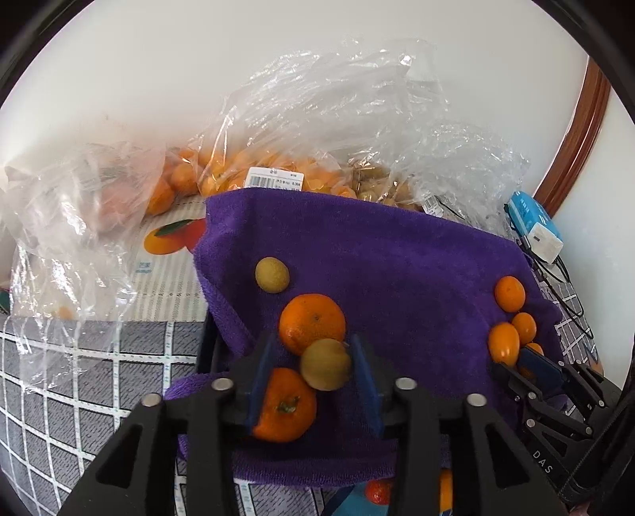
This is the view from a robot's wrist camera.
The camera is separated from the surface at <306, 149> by 239mm.
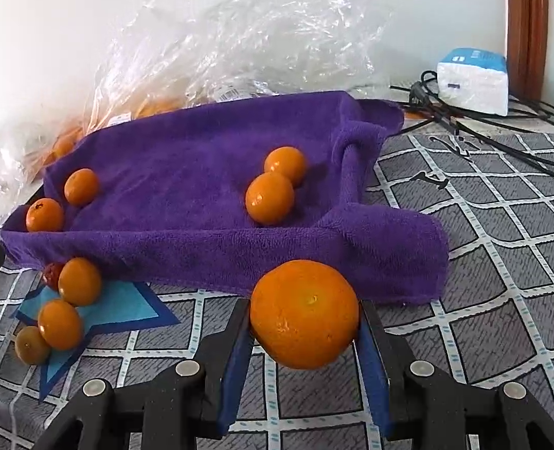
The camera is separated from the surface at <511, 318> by 117mm.
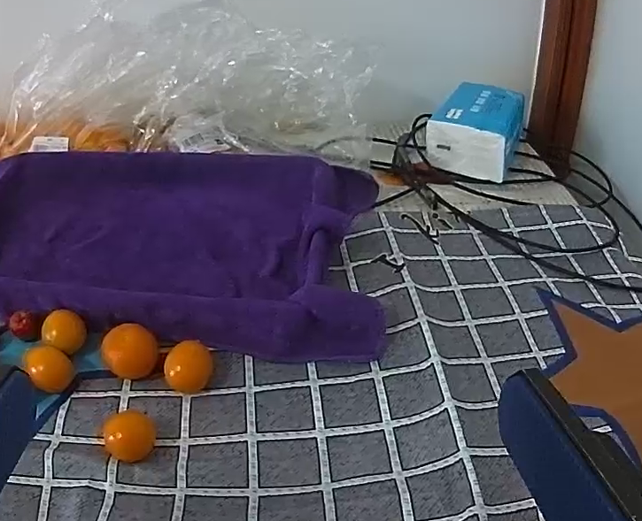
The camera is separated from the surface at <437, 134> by 563mm.
